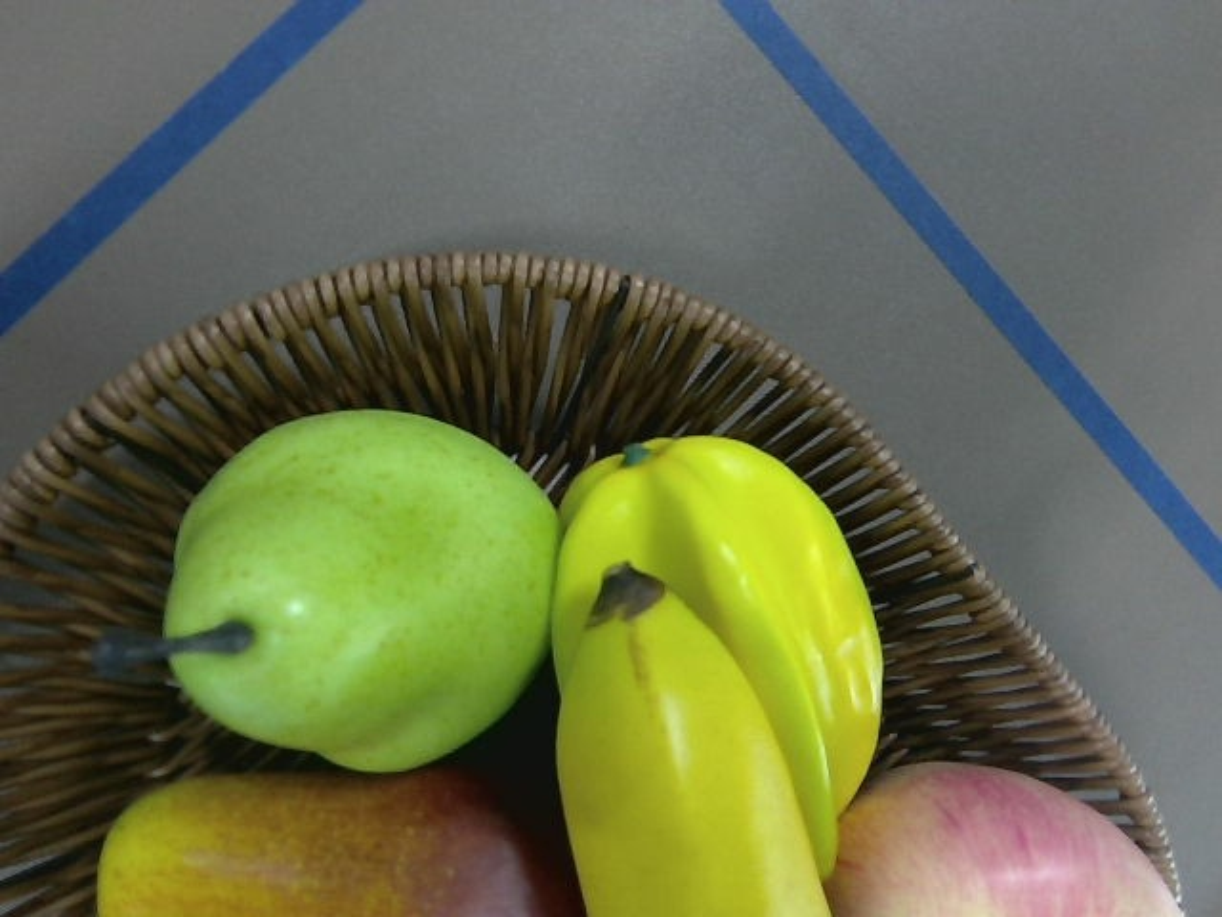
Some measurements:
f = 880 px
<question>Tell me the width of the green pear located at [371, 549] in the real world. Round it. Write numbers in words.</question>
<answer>seven centimetres</answer>
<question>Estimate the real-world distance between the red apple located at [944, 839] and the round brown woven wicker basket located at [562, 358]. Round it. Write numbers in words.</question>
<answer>thirteen centimetres</answer>
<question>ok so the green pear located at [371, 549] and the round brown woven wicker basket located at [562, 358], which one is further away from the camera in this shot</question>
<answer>the round brown woven wicker basket</answer>
